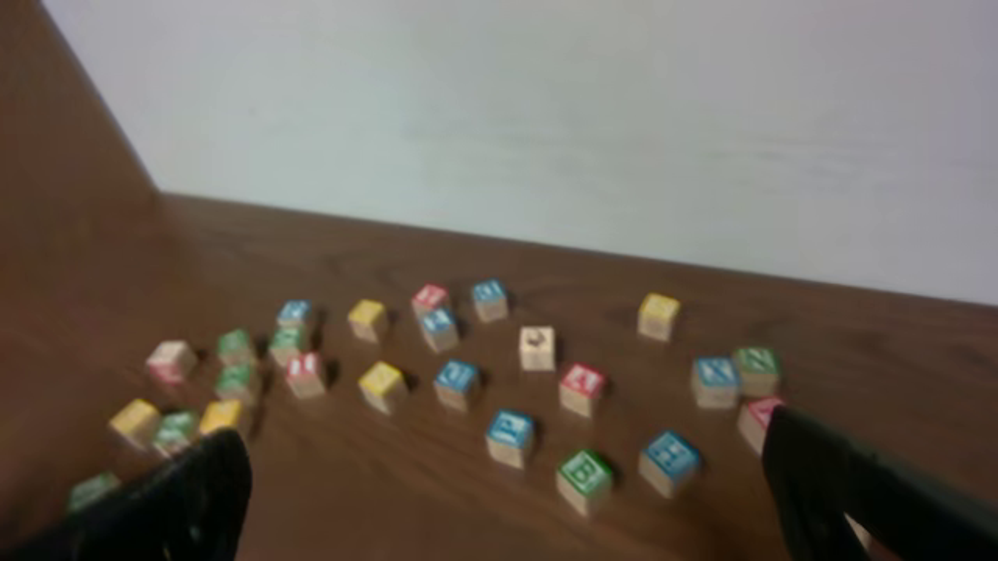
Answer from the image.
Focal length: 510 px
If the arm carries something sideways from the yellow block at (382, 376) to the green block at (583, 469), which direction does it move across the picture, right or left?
right
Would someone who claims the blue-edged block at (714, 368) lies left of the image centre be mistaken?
yes
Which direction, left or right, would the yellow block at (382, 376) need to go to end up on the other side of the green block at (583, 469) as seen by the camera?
right
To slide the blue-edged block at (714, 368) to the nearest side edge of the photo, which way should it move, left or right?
right
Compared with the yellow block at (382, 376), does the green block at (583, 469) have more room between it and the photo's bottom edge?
no
